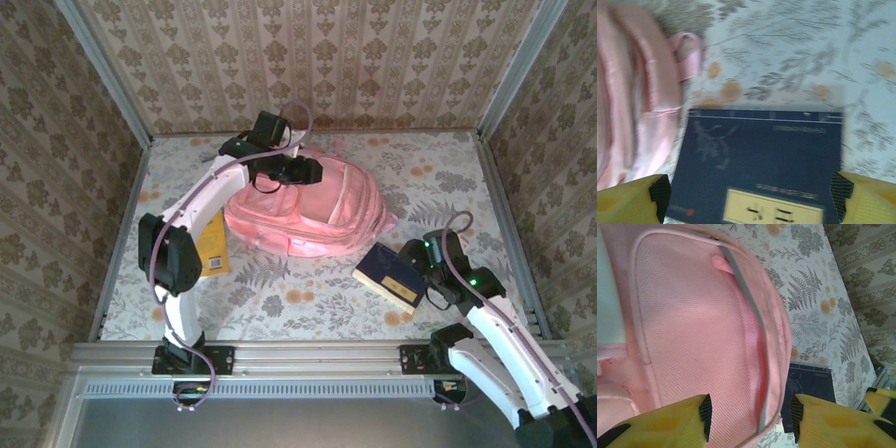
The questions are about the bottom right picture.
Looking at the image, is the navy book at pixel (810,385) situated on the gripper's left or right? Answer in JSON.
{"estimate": "right"}
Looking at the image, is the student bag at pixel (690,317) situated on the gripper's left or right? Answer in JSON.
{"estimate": "left"}
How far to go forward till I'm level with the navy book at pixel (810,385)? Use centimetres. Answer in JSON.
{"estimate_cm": 24.1}
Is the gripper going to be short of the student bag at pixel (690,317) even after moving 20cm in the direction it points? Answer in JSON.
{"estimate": false}
